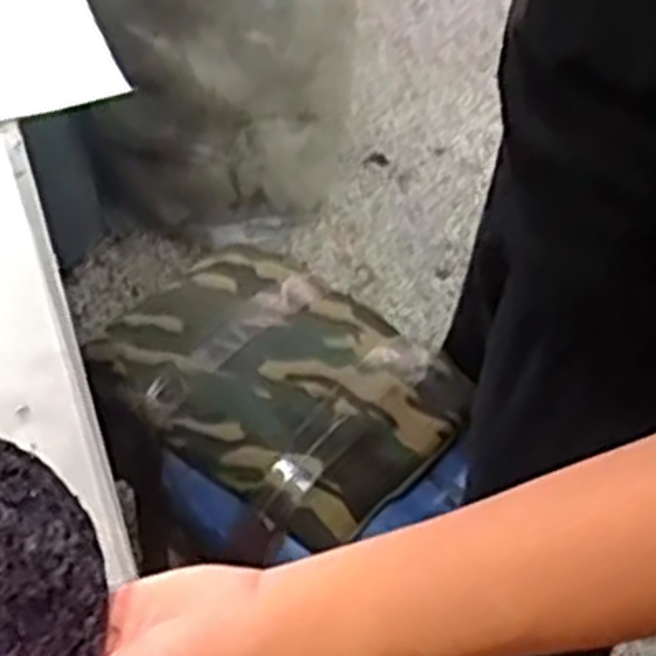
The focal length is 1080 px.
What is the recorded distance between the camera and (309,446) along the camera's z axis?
1.039 meters

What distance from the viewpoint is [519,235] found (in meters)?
0.685

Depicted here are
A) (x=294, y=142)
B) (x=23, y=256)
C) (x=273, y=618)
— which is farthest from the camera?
(x=294, y=142)

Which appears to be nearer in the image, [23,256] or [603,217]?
[603,217]

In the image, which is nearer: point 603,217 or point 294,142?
point 603,217

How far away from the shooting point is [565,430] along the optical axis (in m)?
0.723

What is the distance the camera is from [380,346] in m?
1.127

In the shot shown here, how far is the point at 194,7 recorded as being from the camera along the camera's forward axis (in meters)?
1.621

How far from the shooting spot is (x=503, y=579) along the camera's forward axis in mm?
424

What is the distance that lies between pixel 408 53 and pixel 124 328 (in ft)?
4.583

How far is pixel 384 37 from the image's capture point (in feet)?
7.725

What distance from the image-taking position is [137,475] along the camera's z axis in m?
1.136

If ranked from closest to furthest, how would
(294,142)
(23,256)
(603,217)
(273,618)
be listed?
(273,618)
(603,217)
(23,256)
(294,142)

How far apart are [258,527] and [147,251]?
0.984m

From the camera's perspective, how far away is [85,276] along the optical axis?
6.061ft

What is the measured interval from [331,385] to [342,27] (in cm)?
96.1

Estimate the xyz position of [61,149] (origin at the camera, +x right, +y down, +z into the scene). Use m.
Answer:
(-0.435, -0.286, 1.784)

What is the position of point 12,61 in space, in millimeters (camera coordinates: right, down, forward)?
(-331, -274, 1152)

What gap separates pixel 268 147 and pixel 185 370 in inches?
32.75

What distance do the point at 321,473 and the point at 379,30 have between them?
4.989 ft

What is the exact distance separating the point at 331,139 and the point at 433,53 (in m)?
0.469

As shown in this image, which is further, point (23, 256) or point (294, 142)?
point (294, 142)

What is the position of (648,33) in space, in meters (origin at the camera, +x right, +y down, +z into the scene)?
(0.141, -0.128, 0.520)
